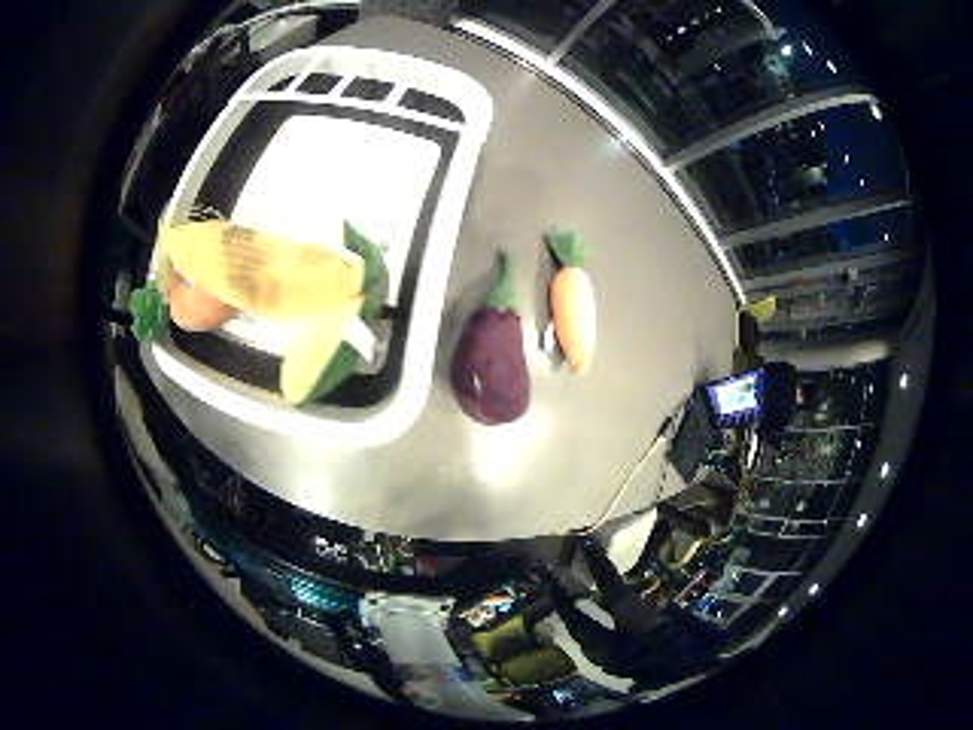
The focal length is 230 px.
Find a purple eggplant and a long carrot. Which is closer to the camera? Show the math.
Purple eggplant: pixel (491, 381), depth: about 21.8 cm
Long carrot: pixel (573, 287), depth: about 31.3 cm
Compare the depths: 21.8 < 31.3
Answer: purple eggplant
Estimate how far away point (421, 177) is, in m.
0.255
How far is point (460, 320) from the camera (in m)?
0.290
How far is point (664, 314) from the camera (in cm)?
52.6
